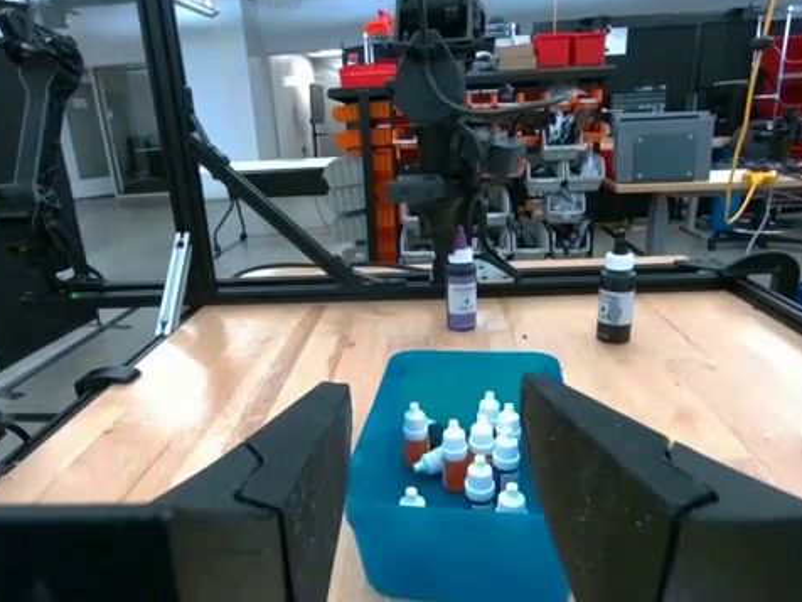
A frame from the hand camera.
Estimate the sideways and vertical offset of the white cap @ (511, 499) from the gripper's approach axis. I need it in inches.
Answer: Move the gripper 2.6 inches to the right and 7.1 inches down.
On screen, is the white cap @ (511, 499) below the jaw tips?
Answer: Yes.
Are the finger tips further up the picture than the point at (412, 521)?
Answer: Yes.
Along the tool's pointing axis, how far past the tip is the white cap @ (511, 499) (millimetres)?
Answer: That'd be 179 millimetres.
